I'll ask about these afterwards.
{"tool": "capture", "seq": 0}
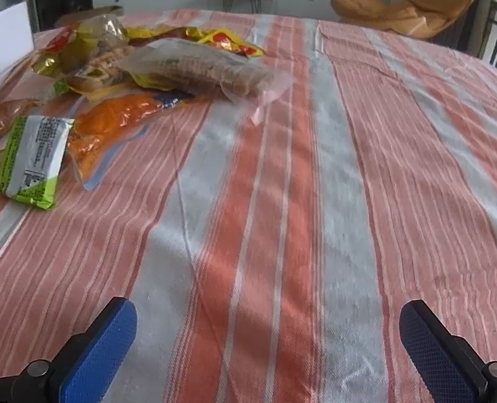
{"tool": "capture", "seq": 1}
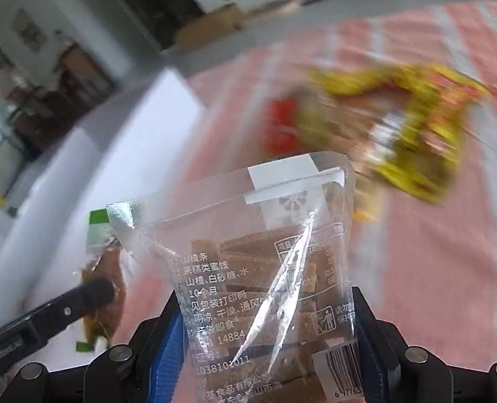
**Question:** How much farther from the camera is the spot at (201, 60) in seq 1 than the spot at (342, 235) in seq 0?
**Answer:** 91.5 in

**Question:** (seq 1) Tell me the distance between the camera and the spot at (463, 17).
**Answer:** 13.4 in

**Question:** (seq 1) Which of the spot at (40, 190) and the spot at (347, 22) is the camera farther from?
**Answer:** The spot at (40, 190)

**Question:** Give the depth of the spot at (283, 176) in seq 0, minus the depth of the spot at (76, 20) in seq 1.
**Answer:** -116.3 in

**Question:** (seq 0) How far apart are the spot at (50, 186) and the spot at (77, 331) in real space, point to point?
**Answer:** 3.5 in

